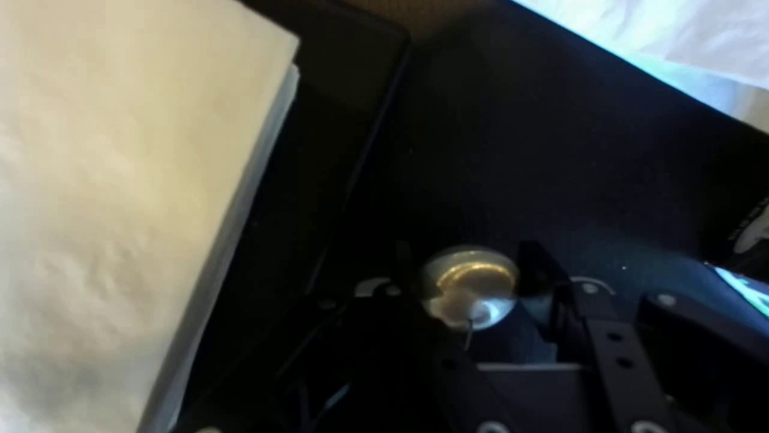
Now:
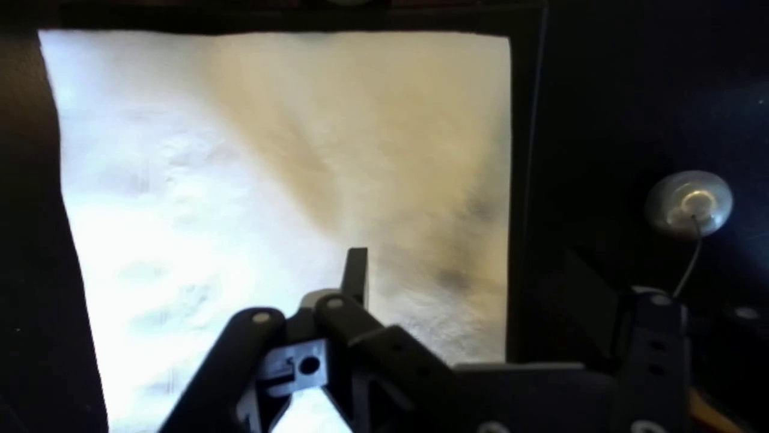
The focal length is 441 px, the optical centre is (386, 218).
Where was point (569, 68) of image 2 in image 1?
[436, 141]
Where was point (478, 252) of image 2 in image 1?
[113, 361]
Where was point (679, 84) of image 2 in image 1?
[549, 213]
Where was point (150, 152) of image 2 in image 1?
out of view
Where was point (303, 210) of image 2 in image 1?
out of view
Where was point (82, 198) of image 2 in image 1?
out of view
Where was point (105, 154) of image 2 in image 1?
out of view
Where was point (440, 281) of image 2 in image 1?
[32, 386]
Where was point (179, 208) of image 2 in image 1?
out of view
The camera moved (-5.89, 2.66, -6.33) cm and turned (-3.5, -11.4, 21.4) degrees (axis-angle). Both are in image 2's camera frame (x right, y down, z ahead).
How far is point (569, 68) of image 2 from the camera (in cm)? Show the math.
Match in image 1: (436, 141)
Lens distortion: small
Without the rotation = (436, 141) rotated by (3.5, 11.4, -21.4) degrees = (488, 80)
Parallax in x = 488 - 569 = -81 px
Pixels from centre = 488 - 386 = 102 px
Depth = (focal length * move right - pixels from centre * move ahead) / parallax = (441 * (-5.89) - 102 * (-6.33)) / (-81) = (-2597.49 - (-645.66)) / (-81) = -1951.83 / (-81) = 24.1 cm
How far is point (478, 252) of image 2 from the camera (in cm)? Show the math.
Match in image 1: (113, 361)
Lens distortion: small
Without the rotation = (113, 361) rotated by (3.5, 11.4, -21.4) degrees = (282, 387)
Parallax in x = 282 - 478 = -196 px
Pixels from centre = 282 - 386 = -104 px
Depth = (focal length * move right - pixels from centre * move ahead) / parallax = (441 * (-5.89) - (-104) * (-6.33)) / (-196) = (-2597.49 - 658.32) / (-196) = -3255.81 / (-196) = 16.6 cm
